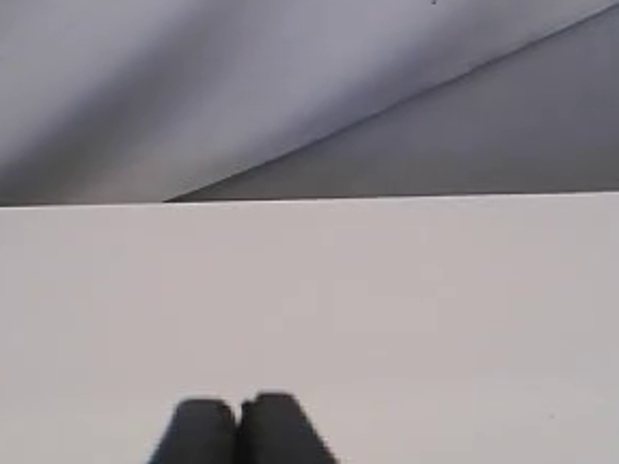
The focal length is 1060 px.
- camera proximity the spot at (52, 197) vs the spot at (607, 383): spot at (607, 383)
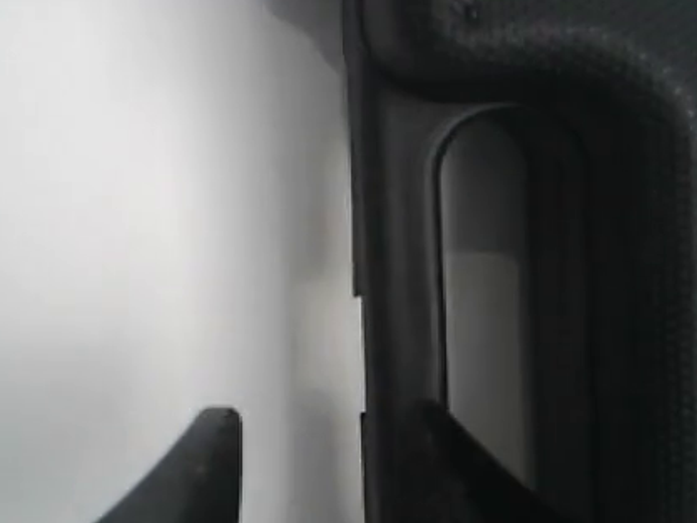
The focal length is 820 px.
- camera proximity the spot at (383, 42) vs the spot at (532, 162): spot at (383, 42)
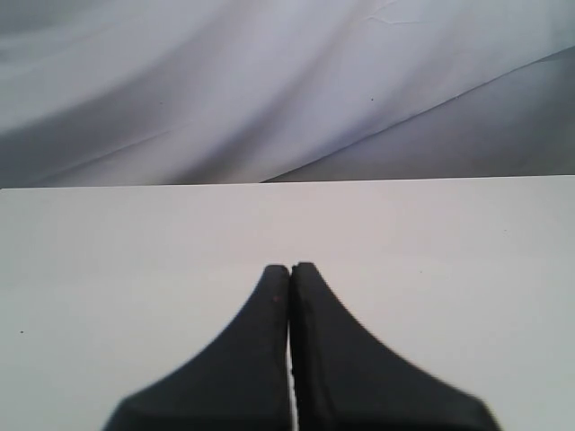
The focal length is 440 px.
- camera proximity the spot at (251, 353) vs the spot at (206, 83): spot at (251, 353)
